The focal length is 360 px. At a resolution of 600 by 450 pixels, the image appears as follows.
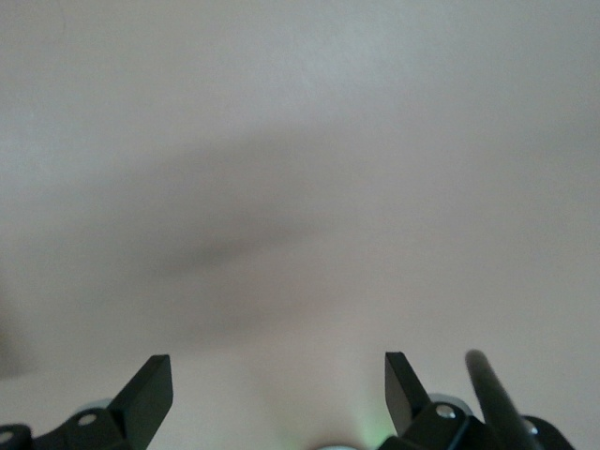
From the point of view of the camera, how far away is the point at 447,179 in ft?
1.67

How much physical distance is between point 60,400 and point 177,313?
27.5 centimetres

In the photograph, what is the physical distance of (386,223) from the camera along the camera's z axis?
52.6 centimetres

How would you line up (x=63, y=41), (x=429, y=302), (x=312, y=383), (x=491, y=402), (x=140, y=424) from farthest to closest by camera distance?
(x=312, y=383) → (x=429, y=302) → (x=63, y=41) → (x=491, y=402) → (x=140, y=424)

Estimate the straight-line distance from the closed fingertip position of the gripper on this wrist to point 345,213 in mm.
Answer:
371

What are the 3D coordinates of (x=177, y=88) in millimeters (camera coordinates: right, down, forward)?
(-158, -175, 457)

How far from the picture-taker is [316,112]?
1.550 feet

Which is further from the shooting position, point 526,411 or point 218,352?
point 526,411

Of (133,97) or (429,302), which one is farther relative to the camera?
(429,302)

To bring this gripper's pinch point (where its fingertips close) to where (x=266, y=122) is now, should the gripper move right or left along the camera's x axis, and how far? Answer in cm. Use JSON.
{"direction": "left", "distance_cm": 3.6}

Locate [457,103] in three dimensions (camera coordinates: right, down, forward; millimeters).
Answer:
(205, -162, 475)

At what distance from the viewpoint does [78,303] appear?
55.2 cm

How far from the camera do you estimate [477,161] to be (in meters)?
0.50

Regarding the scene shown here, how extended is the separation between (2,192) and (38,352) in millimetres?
265

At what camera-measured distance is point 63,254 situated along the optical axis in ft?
1.72

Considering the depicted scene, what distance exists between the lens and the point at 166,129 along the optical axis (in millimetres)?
473

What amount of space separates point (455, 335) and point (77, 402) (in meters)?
0.65

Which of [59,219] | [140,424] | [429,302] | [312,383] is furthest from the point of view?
[312,383]

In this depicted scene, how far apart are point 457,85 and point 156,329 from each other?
1.848ft

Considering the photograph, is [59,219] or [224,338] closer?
[59,219]

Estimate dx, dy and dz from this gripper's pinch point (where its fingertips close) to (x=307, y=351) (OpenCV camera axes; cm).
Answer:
(2.0, 14.5, 43.1)

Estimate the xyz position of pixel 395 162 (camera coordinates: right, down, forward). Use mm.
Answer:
(127, -88, 498)

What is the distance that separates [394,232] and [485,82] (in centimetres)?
23.0

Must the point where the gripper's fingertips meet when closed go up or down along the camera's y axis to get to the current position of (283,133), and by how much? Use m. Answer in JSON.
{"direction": "up", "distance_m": 0.183}

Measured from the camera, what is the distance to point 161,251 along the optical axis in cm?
52.9

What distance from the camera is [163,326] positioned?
0.57 meters

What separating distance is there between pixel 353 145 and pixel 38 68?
0.41 m
